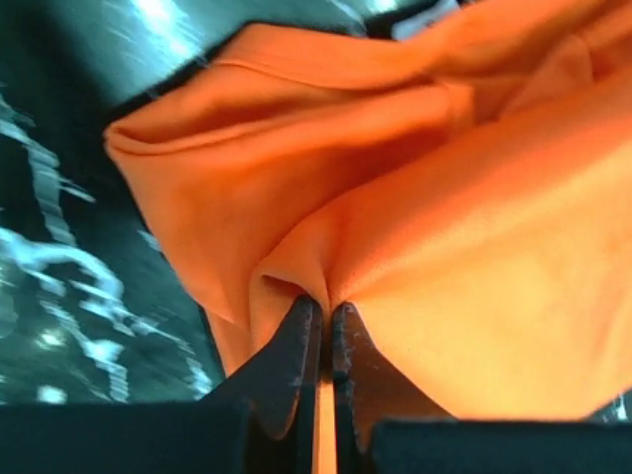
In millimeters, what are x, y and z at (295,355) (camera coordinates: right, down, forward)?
(-4, 21, 102)

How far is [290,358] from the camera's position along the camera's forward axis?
10.1 centimetres

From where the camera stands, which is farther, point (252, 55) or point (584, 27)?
point (584, 27)

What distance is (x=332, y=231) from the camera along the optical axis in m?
0.15

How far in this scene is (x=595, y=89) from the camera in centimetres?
18.7

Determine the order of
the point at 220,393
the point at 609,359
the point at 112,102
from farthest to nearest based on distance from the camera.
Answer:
1. the point at 609,359
2. the point at 112,102
3. the point at 220,393

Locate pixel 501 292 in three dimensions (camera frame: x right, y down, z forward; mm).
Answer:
(68, 20, 206)

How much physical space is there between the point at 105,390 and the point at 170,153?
8.6 centimetres

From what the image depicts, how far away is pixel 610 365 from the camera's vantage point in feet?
0.85

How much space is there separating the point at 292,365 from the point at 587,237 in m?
0.16

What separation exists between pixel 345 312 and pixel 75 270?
0.09 meters

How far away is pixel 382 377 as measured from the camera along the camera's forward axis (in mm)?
92

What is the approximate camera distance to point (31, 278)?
0.16 metres

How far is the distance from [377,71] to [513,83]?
0.05 metres

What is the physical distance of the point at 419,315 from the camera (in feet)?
0.61

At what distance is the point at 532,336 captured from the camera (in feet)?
0.75

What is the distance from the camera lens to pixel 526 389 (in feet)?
0.77

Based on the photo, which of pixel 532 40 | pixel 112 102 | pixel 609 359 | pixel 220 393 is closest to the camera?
pixel 220 393

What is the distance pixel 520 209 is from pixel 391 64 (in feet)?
0.19

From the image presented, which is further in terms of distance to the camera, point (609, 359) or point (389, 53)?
point (609, 359)

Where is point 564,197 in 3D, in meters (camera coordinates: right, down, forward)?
(0.079, -0.012, 0.180)

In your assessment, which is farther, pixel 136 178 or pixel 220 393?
pixel 136 178

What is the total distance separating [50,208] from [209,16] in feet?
0.22
